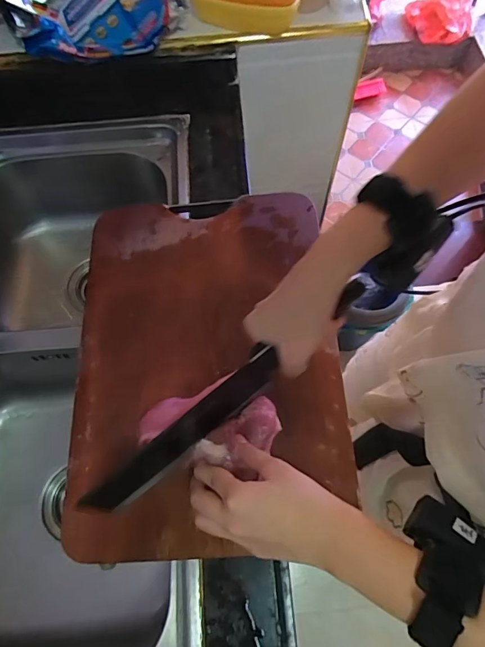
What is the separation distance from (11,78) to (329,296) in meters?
0.60

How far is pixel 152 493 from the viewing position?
39.3cm

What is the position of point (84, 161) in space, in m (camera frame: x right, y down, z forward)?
(-0.249, -0.255, 0.653)

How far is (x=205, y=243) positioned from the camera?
1.640 ft

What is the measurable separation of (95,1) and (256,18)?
8.74 inches

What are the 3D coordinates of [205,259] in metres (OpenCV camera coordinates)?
(-0.044, -0.076, 0.491)

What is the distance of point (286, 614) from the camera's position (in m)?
0.37

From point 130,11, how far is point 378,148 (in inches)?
53.44

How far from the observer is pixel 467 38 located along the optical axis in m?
1.73

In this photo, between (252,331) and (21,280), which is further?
(21,280)

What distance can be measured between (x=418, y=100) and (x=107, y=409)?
1.98 meters

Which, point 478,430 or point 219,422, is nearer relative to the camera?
point 478,430

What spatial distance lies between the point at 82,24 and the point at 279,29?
277mm

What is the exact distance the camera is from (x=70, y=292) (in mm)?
710

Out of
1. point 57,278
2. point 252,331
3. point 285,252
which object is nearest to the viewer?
point 252,331

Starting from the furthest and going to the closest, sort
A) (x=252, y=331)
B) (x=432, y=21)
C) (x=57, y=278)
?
(x=432, y=21) → (x=57, y=278) → (x=252, y=331)

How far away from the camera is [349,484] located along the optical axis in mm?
382

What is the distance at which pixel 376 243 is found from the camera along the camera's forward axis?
11.66 inches

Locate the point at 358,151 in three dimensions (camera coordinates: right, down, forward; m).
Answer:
(0.473, -0.706, 1.697)

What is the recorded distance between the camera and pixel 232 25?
1.952 ft

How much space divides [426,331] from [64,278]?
0.58 meters

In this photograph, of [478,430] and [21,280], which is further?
[21,280]

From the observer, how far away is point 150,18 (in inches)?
22.20
